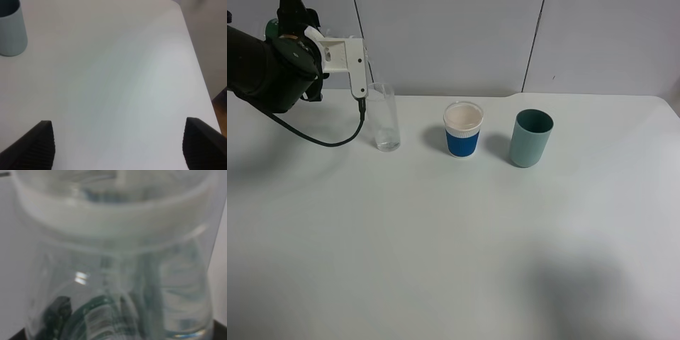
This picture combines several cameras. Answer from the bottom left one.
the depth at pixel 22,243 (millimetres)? Depth: 256 mm.
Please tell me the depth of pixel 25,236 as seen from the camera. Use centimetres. Depth: 25.6 cm.
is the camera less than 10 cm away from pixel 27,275 No
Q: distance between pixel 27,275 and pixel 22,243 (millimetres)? Straight line: 39 mm.
